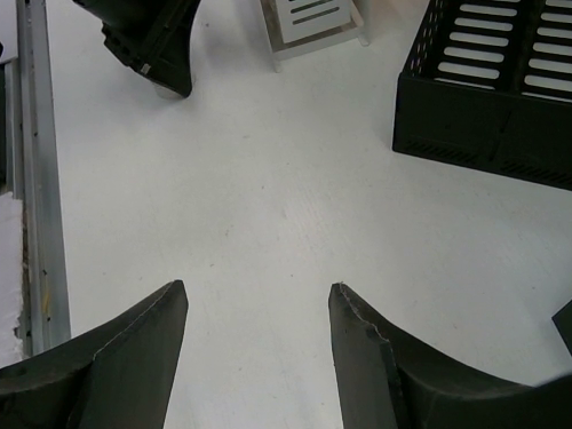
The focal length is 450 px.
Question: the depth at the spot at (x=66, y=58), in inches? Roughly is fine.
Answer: ~23 in.

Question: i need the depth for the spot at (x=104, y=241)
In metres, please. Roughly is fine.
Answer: ~0.42 m.

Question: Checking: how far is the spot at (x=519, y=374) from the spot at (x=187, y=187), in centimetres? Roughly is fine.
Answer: ~33 cm.

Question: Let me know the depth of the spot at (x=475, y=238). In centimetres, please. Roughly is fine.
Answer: ~37 cm.

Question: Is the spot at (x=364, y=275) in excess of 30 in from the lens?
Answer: No.

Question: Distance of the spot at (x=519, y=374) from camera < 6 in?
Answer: No.

